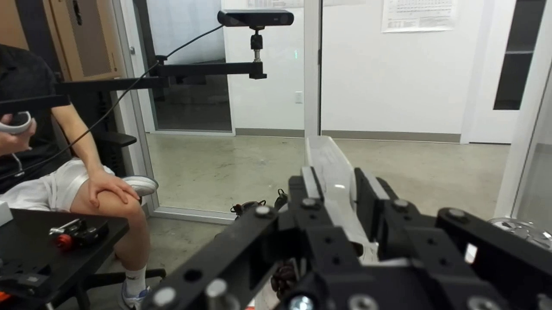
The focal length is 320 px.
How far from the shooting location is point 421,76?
9.011ft

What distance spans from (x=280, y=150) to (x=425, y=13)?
170.0cm

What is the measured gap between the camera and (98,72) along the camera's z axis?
5.290 feet

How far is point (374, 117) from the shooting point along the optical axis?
300.6 centimetres

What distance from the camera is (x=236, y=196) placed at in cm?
233.3

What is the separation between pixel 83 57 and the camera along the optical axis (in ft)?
4.961

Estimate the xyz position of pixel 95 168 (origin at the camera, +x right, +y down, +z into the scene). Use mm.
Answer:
(-646, 48, 1138)

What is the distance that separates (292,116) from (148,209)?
1691mm

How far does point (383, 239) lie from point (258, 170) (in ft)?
8.514

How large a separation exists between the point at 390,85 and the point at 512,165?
5.522 feet

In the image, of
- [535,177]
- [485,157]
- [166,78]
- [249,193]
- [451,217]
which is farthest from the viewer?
[485,157]

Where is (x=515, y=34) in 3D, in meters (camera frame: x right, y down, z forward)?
(1.843, -0.931, 2.431)

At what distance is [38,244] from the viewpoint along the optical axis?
1.615 ft

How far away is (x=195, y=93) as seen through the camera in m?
3.569

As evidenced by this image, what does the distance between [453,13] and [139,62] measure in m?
2.370

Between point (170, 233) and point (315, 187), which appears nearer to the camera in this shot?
point (315, 187)

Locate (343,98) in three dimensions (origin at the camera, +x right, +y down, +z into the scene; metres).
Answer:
(0.648, -0.547, 3.030)

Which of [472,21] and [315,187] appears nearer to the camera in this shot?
[315,187]

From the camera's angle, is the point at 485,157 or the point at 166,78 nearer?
the point at 166,78

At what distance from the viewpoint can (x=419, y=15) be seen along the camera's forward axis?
2584mm

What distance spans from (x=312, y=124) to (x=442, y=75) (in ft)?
5.630

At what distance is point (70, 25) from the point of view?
1.434 meters

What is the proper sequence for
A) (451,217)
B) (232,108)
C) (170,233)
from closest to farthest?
(451,217)
(170,233)
(232,108)
